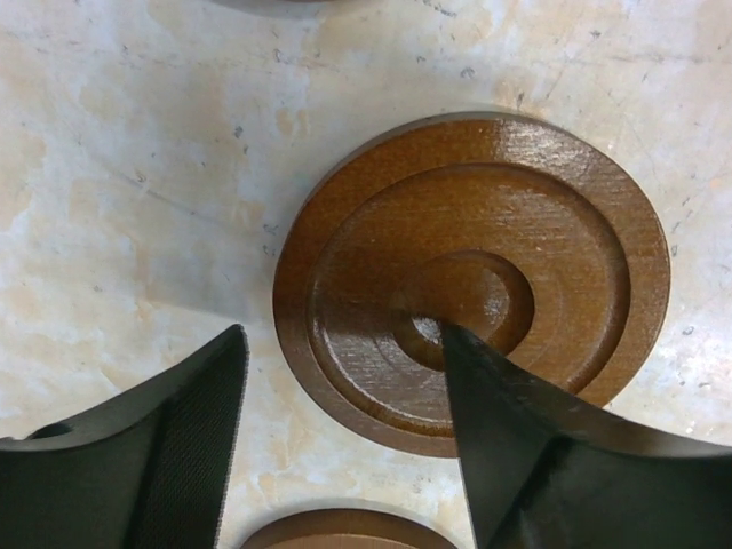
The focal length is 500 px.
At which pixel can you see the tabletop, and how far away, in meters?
[25,172], 0.137 meters

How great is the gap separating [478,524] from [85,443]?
8.8 centimetres

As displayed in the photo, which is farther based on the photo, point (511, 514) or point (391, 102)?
point (391, 102)

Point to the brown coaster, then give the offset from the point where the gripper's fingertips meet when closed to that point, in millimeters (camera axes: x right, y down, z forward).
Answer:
[493, 219], offset (39, -34, -19)

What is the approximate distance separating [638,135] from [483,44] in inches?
1.85

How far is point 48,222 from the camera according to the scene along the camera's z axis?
0.470 feet

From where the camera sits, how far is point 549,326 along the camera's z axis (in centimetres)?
14.4

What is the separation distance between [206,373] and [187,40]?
0.082m

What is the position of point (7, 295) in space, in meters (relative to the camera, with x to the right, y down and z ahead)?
(-0.117, 0.007, 0.155)

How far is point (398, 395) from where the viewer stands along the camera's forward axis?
158 mm

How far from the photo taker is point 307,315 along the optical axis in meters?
0.144

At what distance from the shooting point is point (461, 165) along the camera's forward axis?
0.407ft

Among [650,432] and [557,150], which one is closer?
[650,432]

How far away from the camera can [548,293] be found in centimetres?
13.9

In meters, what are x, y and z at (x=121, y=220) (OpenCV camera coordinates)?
(-0.072, -0.016, 0.143)

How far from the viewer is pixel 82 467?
54mm

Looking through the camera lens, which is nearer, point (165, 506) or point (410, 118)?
point (165, 506)

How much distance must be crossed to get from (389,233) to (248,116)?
0.159ft

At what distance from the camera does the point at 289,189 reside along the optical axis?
138mm
